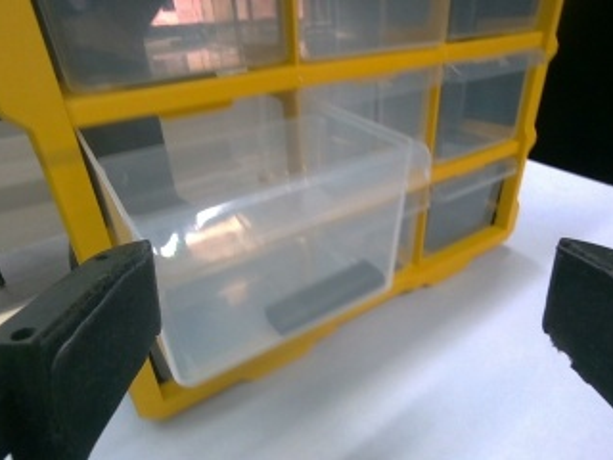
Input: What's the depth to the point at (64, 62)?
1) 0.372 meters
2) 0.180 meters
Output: 2
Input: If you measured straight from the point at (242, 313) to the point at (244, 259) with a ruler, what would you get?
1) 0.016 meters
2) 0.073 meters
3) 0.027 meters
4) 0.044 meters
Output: 3
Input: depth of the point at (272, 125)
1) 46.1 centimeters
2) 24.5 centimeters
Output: 2
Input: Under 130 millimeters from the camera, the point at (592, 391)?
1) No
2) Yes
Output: 1
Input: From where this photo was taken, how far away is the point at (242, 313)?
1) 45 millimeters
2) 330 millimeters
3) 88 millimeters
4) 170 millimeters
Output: 4
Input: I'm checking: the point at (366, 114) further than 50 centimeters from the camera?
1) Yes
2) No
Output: 2
